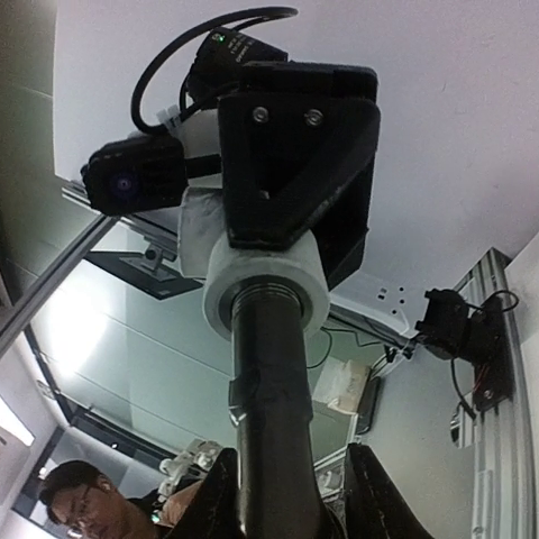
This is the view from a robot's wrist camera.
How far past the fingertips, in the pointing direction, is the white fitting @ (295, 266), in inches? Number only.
1.4
